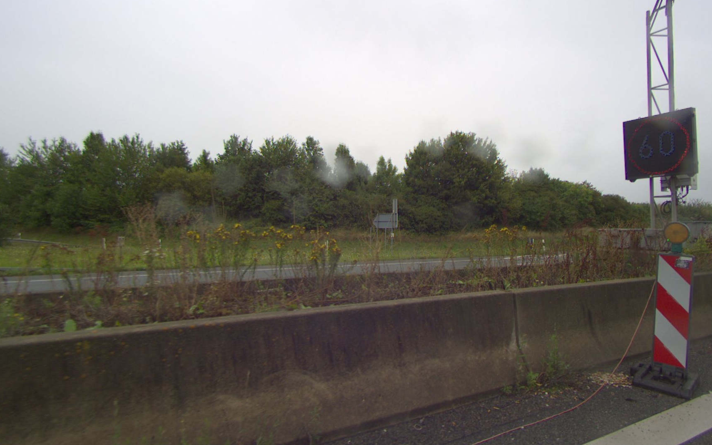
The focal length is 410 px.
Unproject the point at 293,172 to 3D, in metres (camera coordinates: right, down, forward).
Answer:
(-7.32, -5.56, 47.50)

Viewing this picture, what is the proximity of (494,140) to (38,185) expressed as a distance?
54.1 m

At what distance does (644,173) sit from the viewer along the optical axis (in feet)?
25.5

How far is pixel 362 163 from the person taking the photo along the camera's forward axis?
67.2 m

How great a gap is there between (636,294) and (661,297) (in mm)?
472

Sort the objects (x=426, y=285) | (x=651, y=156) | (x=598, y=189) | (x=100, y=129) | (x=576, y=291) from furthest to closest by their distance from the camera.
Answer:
(x=598, y=189) → (x=100, y=129) → (x=651, y=156) → (x=426, y=285) → (x=576, y=291)

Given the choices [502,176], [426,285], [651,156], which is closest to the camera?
[426,285]

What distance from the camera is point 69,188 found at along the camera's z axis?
151 feet

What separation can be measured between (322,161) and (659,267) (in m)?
48.0

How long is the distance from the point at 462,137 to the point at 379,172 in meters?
10.7

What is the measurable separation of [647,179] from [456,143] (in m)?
42.0

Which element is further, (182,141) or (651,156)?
(182,141)

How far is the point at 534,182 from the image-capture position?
50665 mm

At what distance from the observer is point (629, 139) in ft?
26.6

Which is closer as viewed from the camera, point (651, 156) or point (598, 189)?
point (651, 156)

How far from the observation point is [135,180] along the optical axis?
47278 mm

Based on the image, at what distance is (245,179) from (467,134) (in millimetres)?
26648

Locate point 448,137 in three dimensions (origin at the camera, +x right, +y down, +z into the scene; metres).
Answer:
(10.74, -9.50, 47.85)

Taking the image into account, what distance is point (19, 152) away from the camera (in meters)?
50.8

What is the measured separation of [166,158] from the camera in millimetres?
53358

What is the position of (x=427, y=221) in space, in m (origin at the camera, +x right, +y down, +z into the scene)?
(7.63, -0.16, 44.10)

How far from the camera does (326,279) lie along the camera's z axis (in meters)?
4.78

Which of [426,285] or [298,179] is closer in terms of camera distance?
[426,285]
